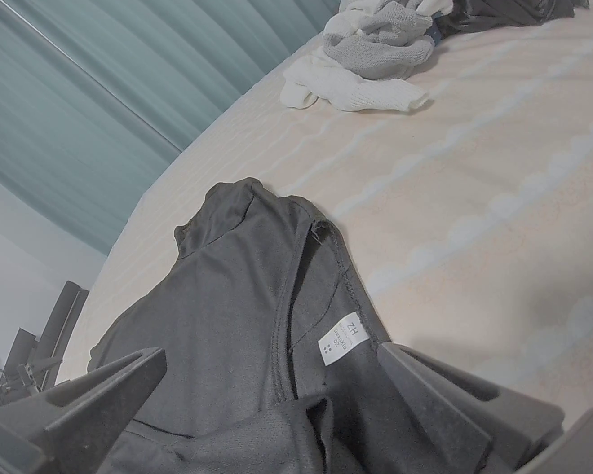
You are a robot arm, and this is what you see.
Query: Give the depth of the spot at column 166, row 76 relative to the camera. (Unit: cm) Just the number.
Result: 110.2
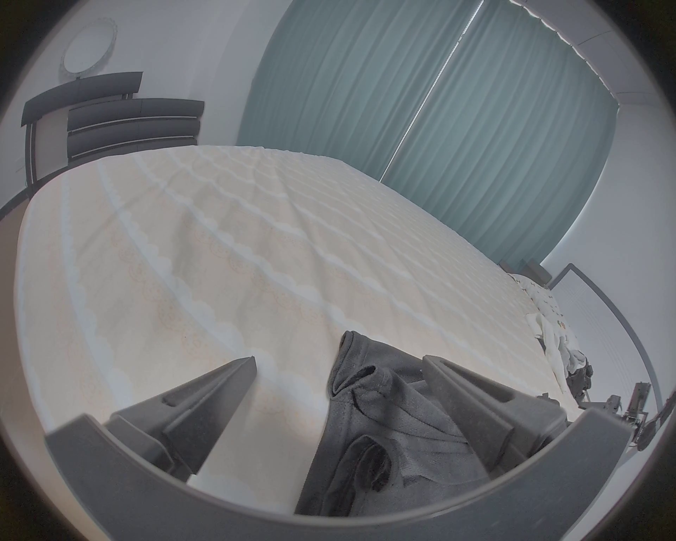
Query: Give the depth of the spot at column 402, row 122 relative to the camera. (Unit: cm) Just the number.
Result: 110.7
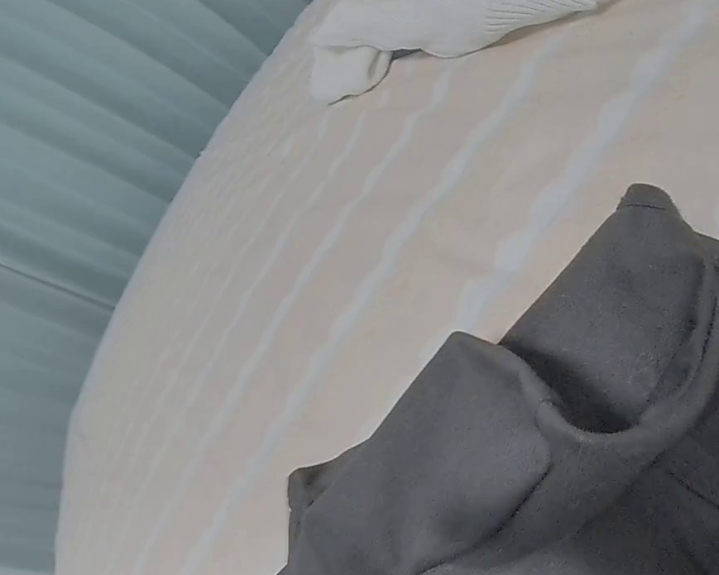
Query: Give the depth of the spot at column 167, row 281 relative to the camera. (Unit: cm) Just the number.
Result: 70.5
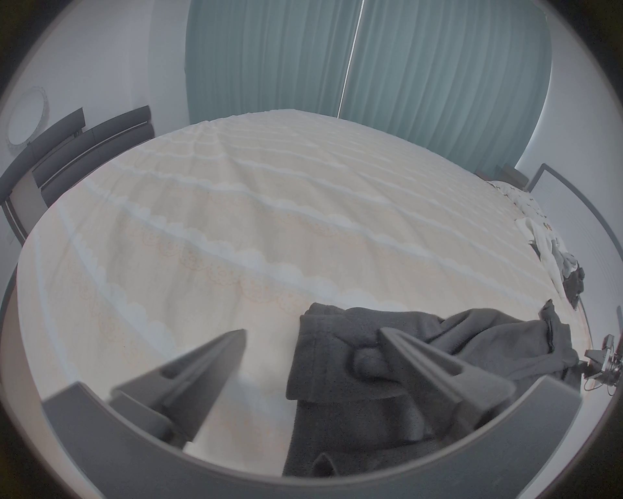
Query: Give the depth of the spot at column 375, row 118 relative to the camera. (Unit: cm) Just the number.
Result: 105.3
